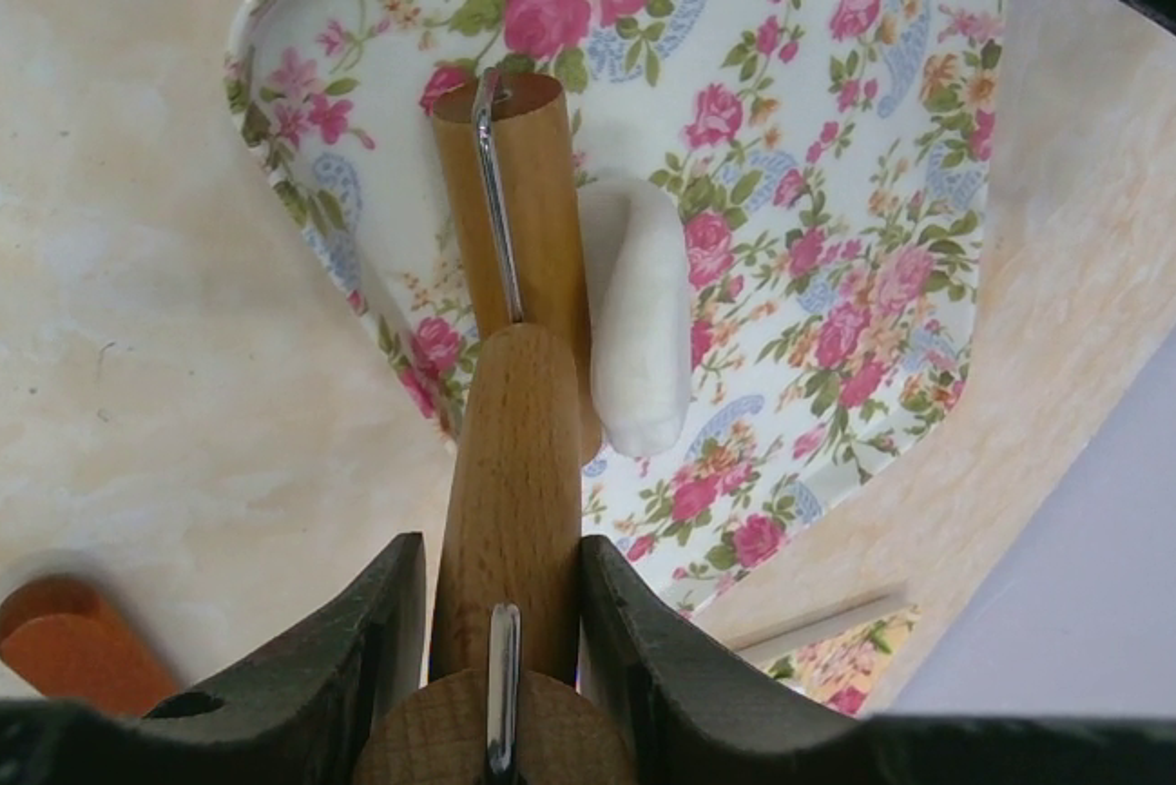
range to the white dough: 19.2 cm.
the white dough major axis length: 7.2 cm.
the white dough physical width: 2.5 cm.
distance from camera to the wooden roller seen at <533, 140>: 16.4 cm.
est. distance the white dough seen at <635, 236> to the wooden roller seen at <533, 140>: 4.0 cm.
